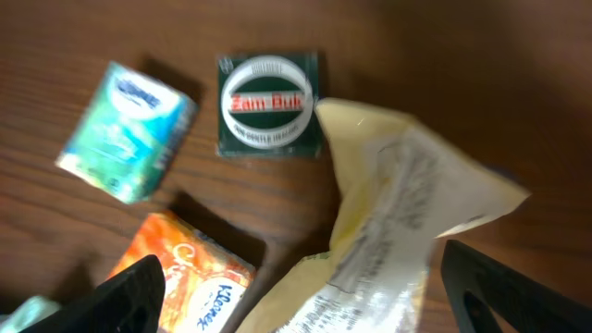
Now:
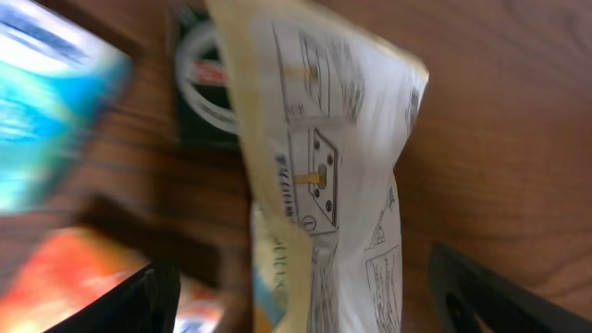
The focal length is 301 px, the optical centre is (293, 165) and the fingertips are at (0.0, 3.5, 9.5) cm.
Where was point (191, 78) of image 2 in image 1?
[229, 109]
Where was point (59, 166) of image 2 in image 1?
[153, 174]
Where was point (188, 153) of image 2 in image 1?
[237, 162]
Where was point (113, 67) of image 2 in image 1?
[183, 108]
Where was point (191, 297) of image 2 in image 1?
[225, 266]
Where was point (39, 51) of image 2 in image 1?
[140, 105]
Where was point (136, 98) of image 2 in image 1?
[201, 123]
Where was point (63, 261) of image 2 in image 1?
[153, 232]
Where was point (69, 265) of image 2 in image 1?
[156, 235]
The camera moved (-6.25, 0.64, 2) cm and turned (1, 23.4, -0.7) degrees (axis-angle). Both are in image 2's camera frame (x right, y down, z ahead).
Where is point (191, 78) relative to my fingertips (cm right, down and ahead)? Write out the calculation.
In image 1: (229, 109)
Lens distortion: small
With the camera's turn undone = (229, 109) rotated by (-1, -23.4, 0.7) degrees = (80, 102)
Parallax in x = 80 - 191 = -111 px
Pixels from centre = 80 - 293 = -213 px
Depth = (focal length × move right - pixels from centre × move ahead) / parallax = (301 × (-6.25) - (-213) × 2) / (-111) = (-1881.25 - (-426)) / (-111) = -1455.25 / (-111) = 13.1 cm
Right of the camera = (x - centre x) × depth / focal length = (191 - 293) × 13.1 / 301 = -4.4 cm
Down from the camera = (y - centre y) × depth / focal length = (78 - 165) × 13.1 / 301 = -3.8 cm
From the fingertips = (right, down, depth) - fingertips = (-4.4, -3.8, 13.1) - (0.0, 3.5, 9.5) = (-4.4, -7.3, 3.6) cm
Between the fingers? no
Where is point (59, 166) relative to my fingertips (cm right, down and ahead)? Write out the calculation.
In image 1: (153, 174)
Lens distortion: small
With the camera's turn undone = (153, 174) rotated by (-1, -23.4, 0.7) degrees = (-46, 180)
Parallax in x = -46 - 59 = -105 px
Pixels from centre = -46 - 293 = -339 px
Depth = (focal length × move right - pixels from centre × move ahead) / parallax = (301 × (-6.25) - (-339) × 2) / (-105) = (-1881.25 - (-678)) / (-105) = -1203.25 / (-105) = 11.5 cm
Right of the camera ≈ -9.1 cm
Down from the camera ≈ 0.1 cm
From the fingertips = (right, down, depth) - fingertips = (-9.1, 0.1, 11.5) - (0.0, 3.5, 9.5) = (-9.1, -3.4, 2.0) cm
Between the fingers? no
